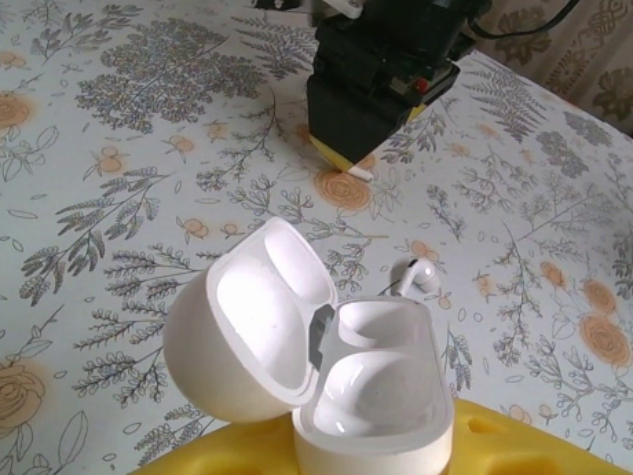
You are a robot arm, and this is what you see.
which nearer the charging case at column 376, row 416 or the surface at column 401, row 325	The charging case at column 376, row 416
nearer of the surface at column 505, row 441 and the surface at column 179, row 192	The surface at column 505, row 441
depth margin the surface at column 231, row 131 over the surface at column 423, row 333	0.274 metres
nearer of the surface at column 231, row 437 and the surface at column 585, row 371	The surface at column 231, row 437
